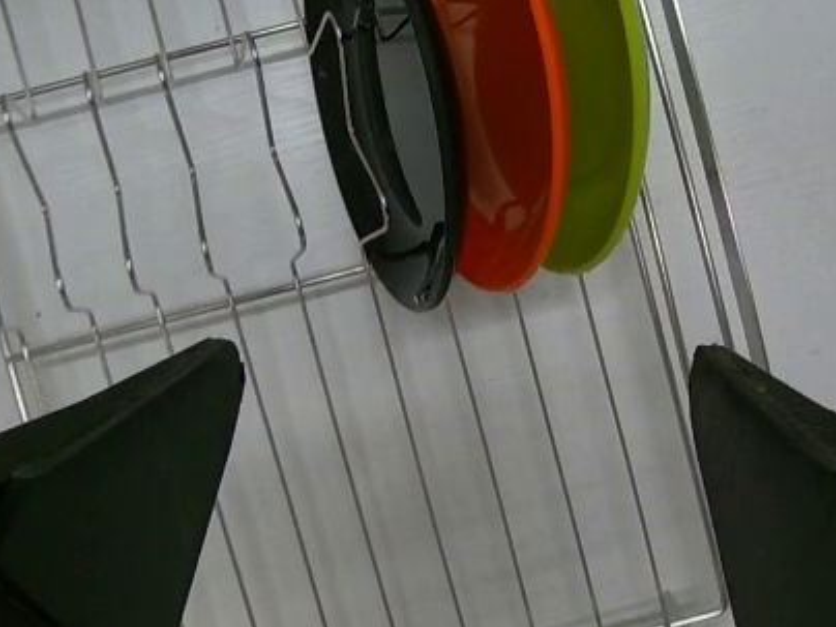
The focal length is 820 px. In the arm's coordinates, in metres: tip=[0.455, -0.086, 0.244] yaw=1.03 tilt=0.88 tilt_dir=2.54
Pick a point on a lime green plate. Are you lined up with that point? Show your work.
Lime green plate: pixel (596, 56)
Going straight down, the gripper lands at: (449, 304)
Offset right in the picture ≈ 0.043 m
Offset up in the picture ≈ 0.080 m
Picture right, in the arm's axes = (cos(yaw), sin(yaw)) = (cos(1.03), sin(1.03)) = (0.515, 0.857)
Picture up, in the arm's axes = (-sin(yaw), cos(yaw)) = (-0.857, 0.515)
Move = offset right × picture right + offset up × picture up = 0.043 × (0.515, 0.857) + 0.080 × (-0.857, 0.515) = (-0.046, 0.078) m
New position = tip + move = (0.455, -0.086) + (-0.046, 0.078) = (0.409, -0.008) m
Length of the move = √((-0.046)² + 0.078²) = 0.091 m
Lined up (within 0.02 m)? 0.091 ≥ 0.02, so no
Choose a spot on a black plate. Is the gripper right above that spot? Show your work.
Black plate: pixel (387, 96)
Going straight down, the gripper lands at: (449, 304)
Offset right in the picture ≈ -0.021 m
Offset up in the picture ≈ 0.075 m
Picture right, in the arm's axes = (cos(yaw), sin(yaw)) = (cos(1.03), sin(1.03)) = (0.515, 0.857)
Picture up, in the arm's axes = (-sin(yaw), cos(yaw)) = (-0.857, 0.515)
Move = offset right × picture right + offset up × picture up = -0.021 × (0.515, 0.857) + 0.075 × (-0.857, 0.515) = (-0.075, 0.021) m
New position = tip + move = (0.455, -0.086) + (-0.075, 0.021) = (0.380, -0.065) m
Length of the move = √((-0.075)² + 0.021²) = 0.078 m
Lined up (within 0.02 m)? 0.078 ≥ 0.02, so no
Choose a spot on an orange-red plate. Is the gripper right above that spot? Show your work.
Orange-red plate: pixel (491, 79)
Going straight down, the gripper lands at: (449, 304)
Offset right in the picture ≈ 0.013 m
Offset up in the picture ≈ 0.079 m
Picture right, in the arm's axes = (cos(yaw), sin(yaw)) = (cos(1.03), sin(1.03)) = (0.515, 0.857)
Picture up, in the arm's axes = (-sin(yaw), cos(yaw)) = (-0.857, 0.515)
Move = offset right × picture right + offset up × picture up = 0.013 × (0.515, 0.857) + 0.079 × (-0.857, 0.515) = (-0.061, 0.052) m
New position = tip + move = (0.455, -0.086) + (-0.061, 0.052) = (0.394, -0.034) m
Length of the move = √((-0.061)² + 0.052²) = 0.080 m
Lined up (within 0.02 m)? 0.080 ≥ 0.02, so no
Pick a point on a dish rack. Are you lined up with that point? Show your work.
Dish rack: pixel (683, 160)
Going straight down, the gripper lands at: (449, 304)
Offset right in the picture ≈ 0.110 m
Offset up in the picture ≈ 0.067 m
Picture right, in the arm's axes = (cos(yaw), sin(yaw)) = (cos(1.03), sin(1.03)) = (0.515, 0.857)
Picture up, in the arm's axes = (-sin(yaw), cos(yaw)) = (-0.857, 0.515)
Move = offset right × picture right + offset up × picture up = 0.110 × (0.515, 0.857) + 0.067 × (-0.857, 0.515) = (-0.001, 0.129) m
New position = tip + move = (0.455, -0.086) + (-0.001, 0.129) = (0.454, 0.043) m
Length of the move = √((-0.001)² + 0.129²) = 0.129 m
Lined up (within 0.02 m)? 0.129 ≥ 0.02, so no
